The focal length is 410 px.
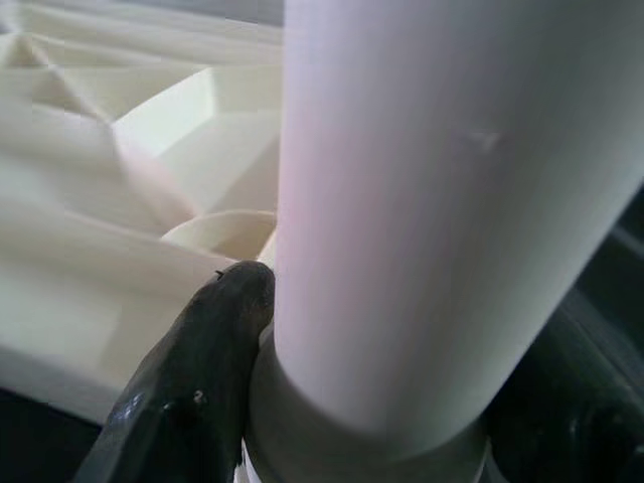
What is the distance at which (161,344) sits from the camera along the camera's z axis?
6.3 cm

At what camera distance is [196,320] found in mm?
65

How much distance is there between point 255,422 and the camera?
65 millimetres

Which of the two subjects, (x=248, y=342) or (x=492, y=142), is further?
(x=248, y=342)

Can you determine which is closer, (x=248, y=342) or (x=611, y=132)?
(x=611, y=132)

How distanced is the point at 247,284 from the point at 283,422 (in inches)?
0.96

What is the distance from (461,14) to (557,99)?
0.048 feet

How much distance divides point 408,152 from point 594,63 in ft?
0.07

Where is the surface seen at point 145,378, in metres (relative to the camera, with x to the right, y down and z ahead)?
(-0.025, 0.020, 0.058)

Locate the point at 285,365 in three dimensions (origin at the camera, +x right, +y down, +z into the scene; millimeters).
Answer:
(-6, 20, 62)

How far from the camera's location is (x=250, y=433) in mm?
65

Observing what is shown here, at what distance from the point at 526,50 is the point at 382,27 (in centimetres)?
1.5

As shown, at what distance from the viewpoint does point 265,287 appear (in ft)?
0.25

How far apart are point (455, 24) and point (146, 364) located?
2.36 inches

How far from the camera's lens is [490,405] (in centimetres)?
6.2

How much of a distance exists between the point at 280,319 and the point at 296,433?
0.70 inches

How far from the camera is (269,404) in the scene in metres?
0.07

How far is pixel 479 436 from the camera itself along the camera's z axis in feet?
0.21

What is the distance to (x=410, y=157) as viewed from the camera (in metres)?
0.05

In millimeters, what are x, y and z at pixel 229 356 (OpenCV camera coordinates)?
(-14, 19, 63)

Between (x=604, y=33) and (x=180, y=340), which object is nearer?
(x=604, y=33)
